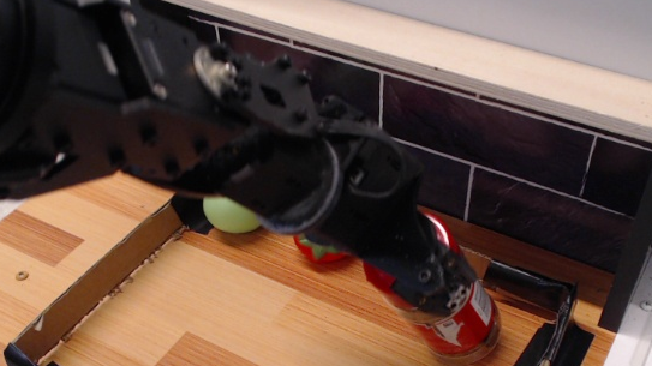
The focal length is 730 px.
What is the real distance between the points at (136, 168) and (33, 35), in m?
0.076
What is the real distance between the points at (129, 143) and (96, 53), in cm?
2.6
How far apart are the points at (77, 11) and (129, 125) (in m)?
0.030
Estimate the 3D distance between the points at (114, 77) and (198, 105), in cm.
2.6
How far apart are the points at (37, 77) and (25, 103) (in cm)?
0.6
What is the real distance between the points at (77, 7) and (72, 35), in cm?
1.2
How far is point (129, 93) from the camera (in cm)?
18.7
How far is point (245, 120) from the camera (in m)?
0.226
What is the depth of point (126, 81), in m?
0.189
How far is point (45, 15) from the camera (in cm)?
15.0
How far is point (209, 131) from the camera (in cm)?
21.2
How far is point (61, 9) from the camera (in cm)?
17.8
